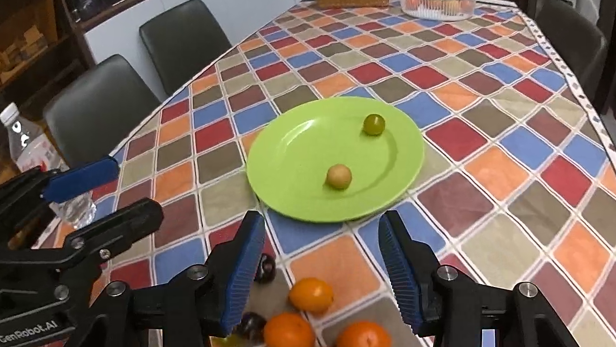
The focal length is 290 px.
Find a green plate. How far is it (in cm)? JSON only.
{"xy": [318, 134], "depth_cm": 40.3}
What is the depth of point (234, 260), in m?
0.09
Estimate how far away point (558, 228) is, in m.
0.22
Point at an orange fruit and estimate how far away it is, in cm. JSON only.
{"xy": [363, 344], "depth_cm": 16.8}
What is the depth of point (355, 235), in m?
0.28
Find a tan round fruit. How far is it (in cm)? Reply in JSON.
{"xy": [339, 175], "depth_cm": 31.1}
